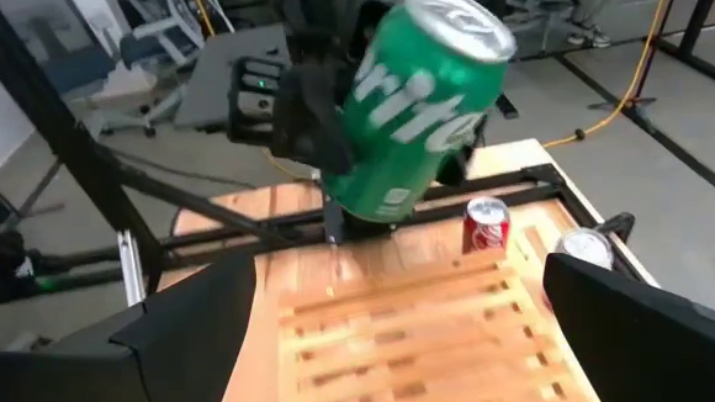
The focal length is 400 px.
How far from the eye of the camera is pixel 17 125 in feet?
9.395

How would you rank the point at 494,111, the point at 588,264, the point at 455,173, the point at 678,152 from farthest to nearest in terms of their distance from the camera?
1. the point at 494,111
2. the point at 678,152
3. the point at 455,173
4. the point at 588,264

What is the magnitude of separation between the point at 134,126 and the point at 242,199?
254.1 cm

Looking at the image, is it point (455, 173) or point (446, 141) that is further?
point (455, 173)

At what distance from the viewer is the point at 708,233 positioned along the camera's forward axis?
62.94 inches

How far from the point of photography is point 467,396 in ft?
1.092

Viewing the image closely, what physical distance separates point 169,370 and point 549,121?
8.564ft

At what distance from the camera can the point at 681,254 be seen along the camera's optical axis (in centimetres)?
154.4

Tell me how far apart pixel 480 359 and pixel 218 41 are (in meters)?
1.367

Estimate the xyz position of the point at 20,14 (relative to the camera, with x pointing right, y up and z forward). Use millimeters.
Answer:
(-2050, 1136, 2480)

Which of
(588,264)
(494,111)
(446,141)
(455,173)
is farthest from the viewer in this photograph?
(494,111)

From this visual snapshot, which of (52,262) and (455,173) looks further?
(52,262)

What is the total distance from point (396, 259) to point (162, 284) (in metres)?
0.401

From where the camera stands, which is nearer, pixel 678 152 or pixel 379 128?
pixel 379 128

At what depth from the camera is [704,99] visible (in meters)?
2.286

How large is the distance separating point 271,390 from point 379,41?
1.615 ft

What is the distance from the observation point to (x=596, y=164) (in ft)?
6.578

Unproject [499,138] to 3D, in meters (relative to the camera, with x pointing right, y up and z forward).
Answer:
(0.824, 0.360, 2.271)

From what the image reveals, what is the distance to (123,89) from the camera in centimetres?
301.3

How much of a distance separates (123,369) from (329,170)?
172 millimetres

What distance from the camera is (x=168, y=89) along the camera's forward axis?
3118 millimetres

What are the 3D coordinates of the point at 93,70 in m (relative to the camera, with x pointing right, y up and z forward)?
(-1.724, 0.849, 2.642)

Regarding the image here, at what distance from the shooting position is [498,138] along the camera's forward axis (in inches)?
89.47
